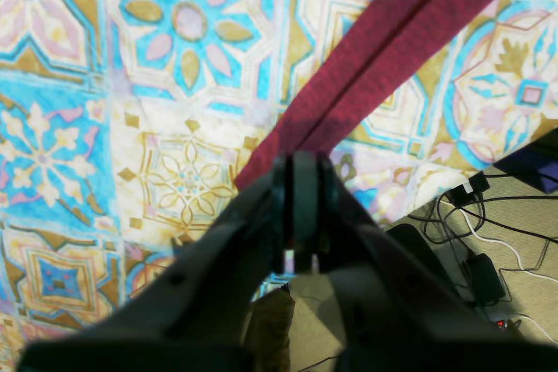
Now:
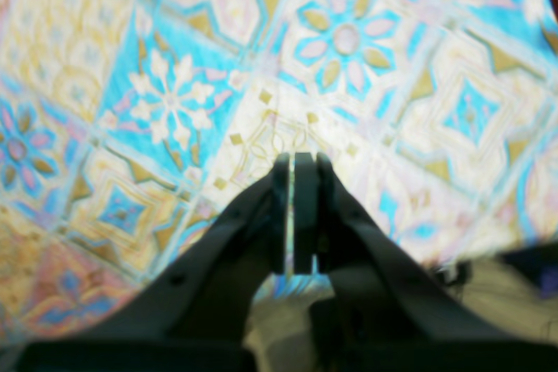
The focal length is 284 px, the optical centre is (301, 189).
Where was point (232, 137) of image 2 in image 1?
[121, 174]
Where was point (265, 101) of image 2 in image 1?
[135, 125]
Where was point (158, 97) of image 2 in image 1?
[29, 159]
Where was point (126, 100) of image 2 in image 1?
[4, 174]
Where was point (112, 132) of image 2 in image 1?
[8, 210]
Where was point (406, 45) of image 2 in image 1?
[260, 3]
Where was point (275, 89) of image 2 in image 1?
[139, 108]
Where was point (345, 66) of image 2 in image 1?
[203, 53]
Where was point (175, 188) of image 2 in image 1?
[95, 242]
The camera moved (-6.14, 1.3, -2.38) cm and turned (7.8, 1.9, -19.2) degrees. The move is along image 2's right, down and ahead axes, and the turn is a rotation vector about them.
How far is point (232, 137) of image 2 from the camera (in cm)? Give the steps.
Match in image 1: (121, 174)
Lens distortion: small
Without the rotation = (121, 174) rotated by (-7.8, -1.9, 19.2) degrees = (119, 152)
Parallax in x = 119 - 232 = -113 px
Pixels from centre = 119 - 301 = -182 px
Depth = (focal length · move right - pixels from centre · move ahead) / parallax = (284 · (-6.14) - (-182) · (-2.38)) / (-113) = (-1743.76 - 433.16) / (-113) = -2176.92 / (-113) = 19.3 cm
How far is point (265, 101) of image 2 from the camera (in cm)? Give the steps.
Match in image 1: (135, 125)
Lens distortion: small
Without the rotation = (135, 125) rotated by (-7.8, -1.9, 19.2) degrees = (152, 112)
Parallax in x = 152 - 265 = -113 px
Pixels from centre = 152 - 301 = -149 px
Depth = (focal length · move right - pixels from centre · move ahead) / parallax = (284 · (-6.14) - (-149) · (-2.38)) / (-113) = (-1743.76 - 354.62) / (-113) = -2098.38 / (-113) = 18.6 cm
